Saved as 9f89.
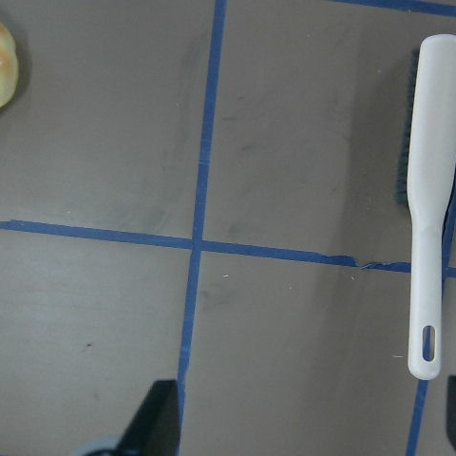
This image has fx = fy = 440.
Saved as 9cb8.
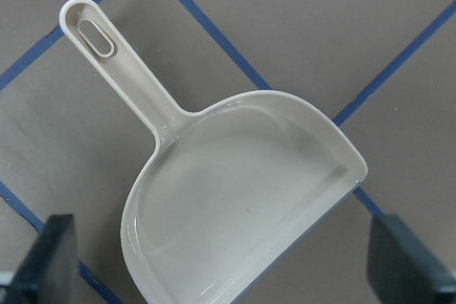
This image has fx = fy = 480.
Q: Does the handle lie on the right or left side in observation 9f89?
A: right
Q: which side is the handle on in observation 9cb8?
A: left
